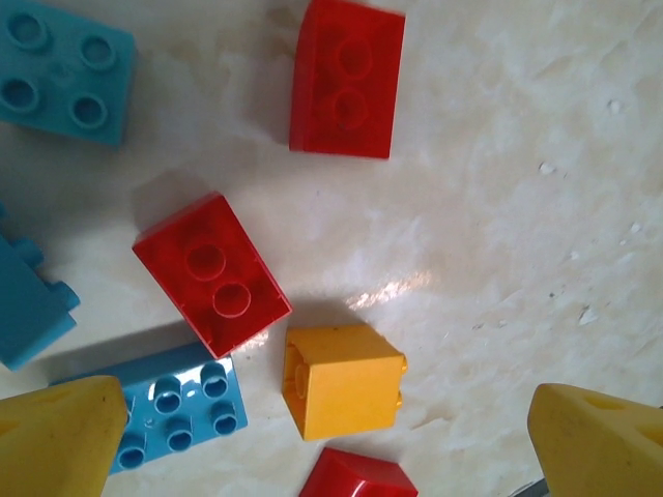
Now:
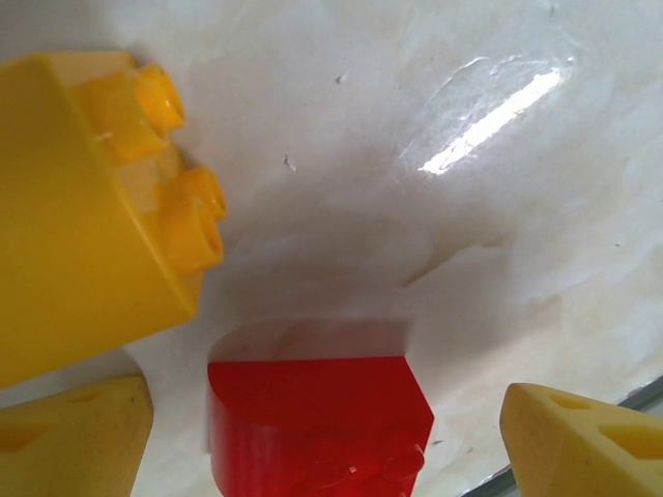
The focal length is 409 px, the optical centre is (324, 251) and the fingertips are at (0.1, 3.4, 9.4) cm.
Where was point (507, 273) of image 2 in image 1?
[448, 434]
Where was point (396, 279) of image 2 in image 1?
[409, 425]
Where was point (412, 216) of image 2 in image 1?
[423, 401]
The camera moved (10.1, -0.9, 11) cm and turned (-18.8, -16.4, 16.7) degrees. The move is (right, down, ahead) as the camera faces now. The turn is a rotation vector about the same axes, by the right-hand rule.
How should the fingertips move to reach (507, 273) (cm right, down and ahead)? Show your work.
In image 1: (448, 434)
Lens distortion: small
With the camera's turn undone = (448, 434) rotated by (18.8, 16.4, -16.7) degrees = (609, 243)
Parallax in x = 609 - 507 = 102 px
Pixels from centre = 609 - 324 = 285 px
Depth = (focal length * move right - pixels from centre * move ahead) / parallax = (409 * 10.1 - 285 * 11) / 102 = (4130.9 - 3135) / 102 = 995.9 / 102 = 9.8 cm
Right of the camera = (x - centre x) * depth / focal length = (507 - 324) * 9.8 / 409 = 4.4 cm
Down from the camera = (y - centre y) * depth / focal length = (273 - 251) * 9.8 / 409 = 0.5 cm
Offset = (right, down, depth) - fingertips = (4.4, 0.5, 9.8) - (0.1, 3.4, 9.4) = (4.3, -2.9, 0.4) cm
If I closed now, would that point be between the fingertips? no
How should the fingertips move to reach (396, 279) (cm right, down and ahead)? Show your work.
In image 1: (409, 425)
Lens distortion: small
With the camera's turn undone = (409, 425) rotated by (18.8, 16.4, -16.7) degrees = (561, 244)
Parallax in x = 561 - 396 = 165 px
Pixels from centre = 561 - 324 = 237 px
Depth = (focal length * move right - pixels from centre * move ahead) / parallax = (409 * 10.1 - 237 * 11) / 165 = (4130.9 - 2607) / 165 = 1523.9 / 165 = 9.2 cm
Right of the camera = (x - centre x) * depth / focal length = (396 - 324) * 9.2 / 409 = 1.6 cm
Down from the camera = (y - centre y) * depth / focal length = (279 - 251) * 9.2 / 409 = 0.6 cm
Offset = (right, down, depth) - fingertips = (1.6, 0.6, 9.2) - (0.1, 3.4, 9.4) = (1.5, -2.8, -0.2) cm
If I closed now, would that point be between the fingertips? no
